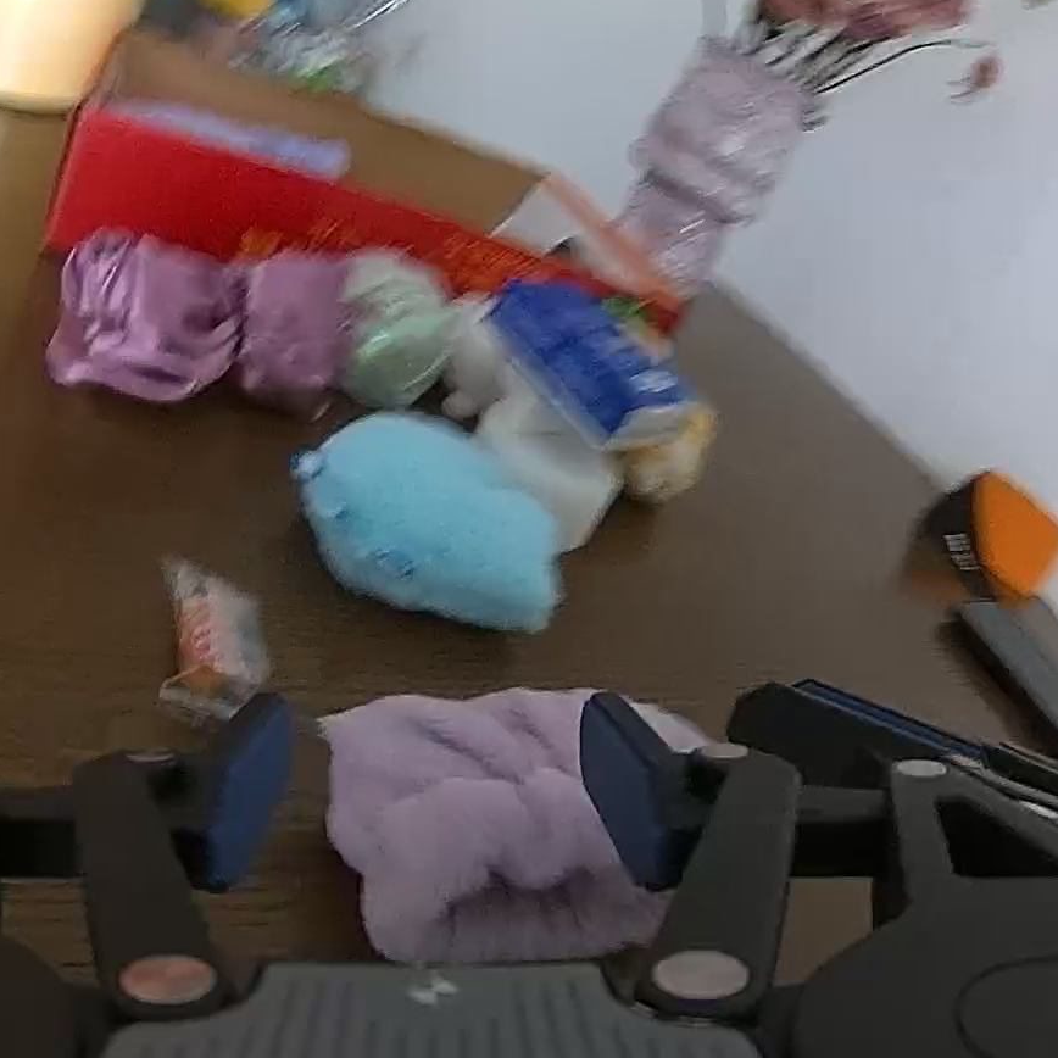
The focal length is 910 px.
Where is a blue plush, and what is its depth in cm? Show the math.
Position in the image: (419, 523)
Opposite edges: (300, 485), (555, 545)
Apparent span = √((555 − 300)² + (545 − 485)²) = 262 px
Physical span ≈ 8.4 cm
Depth = focal length × physical span / apparent span = 910 × 8.4 / 262 = 29.2 cm
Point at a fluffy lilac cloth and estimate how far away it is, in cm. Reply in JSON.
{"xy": [474, 836], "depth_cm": 16.4}
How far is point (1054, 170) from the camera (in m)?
0.664
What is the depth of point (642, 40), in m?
1.262
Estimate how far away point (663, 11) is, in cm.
122.6
